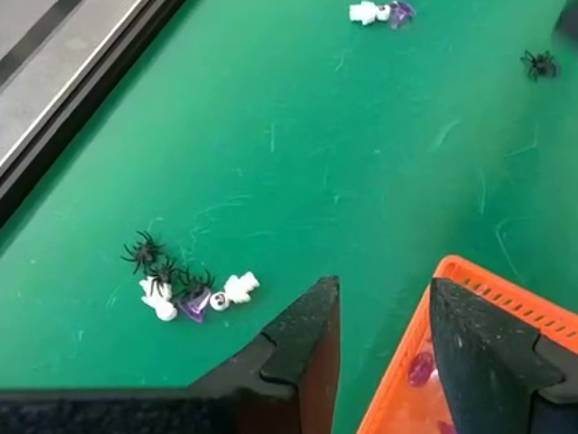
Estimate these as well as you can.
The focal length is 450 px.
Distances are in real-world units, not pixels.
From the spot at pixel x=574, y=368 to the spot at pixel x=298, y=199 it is 29.4 cm.
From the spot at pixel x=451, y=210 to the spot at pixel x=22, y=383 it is 33.3 cm.
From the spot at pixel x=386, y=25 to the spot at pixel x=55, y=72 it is 140.6 cm.
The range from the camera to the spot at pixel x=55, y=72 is 149.7 cm.
